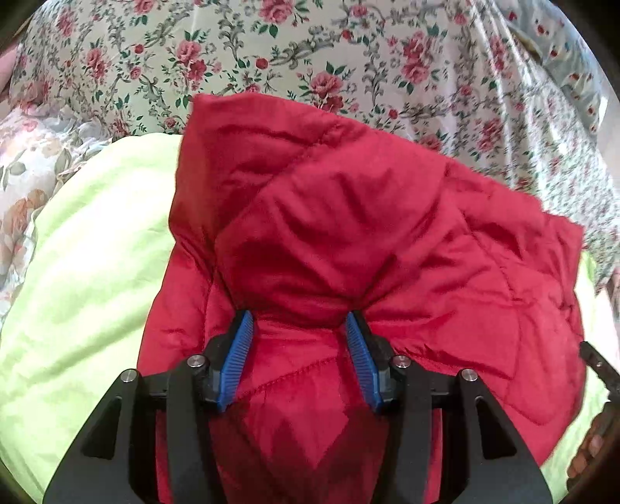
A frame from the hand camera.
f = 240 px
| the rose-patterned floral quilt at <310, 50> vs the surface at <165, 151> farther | The surface at <165, 151>. |
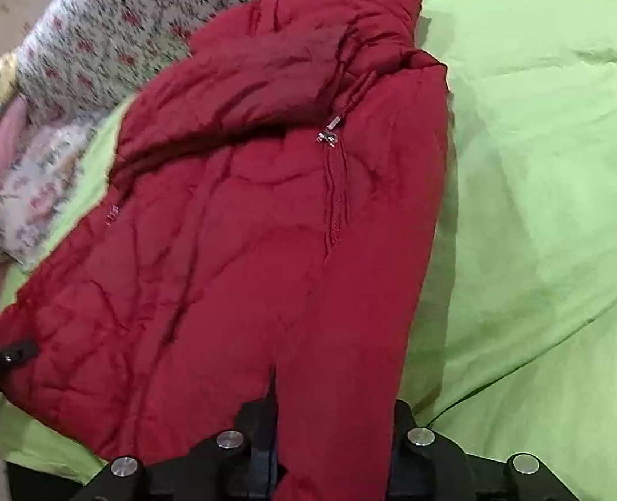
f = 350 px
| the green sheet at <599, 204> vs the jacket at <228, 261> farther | The jacket. |
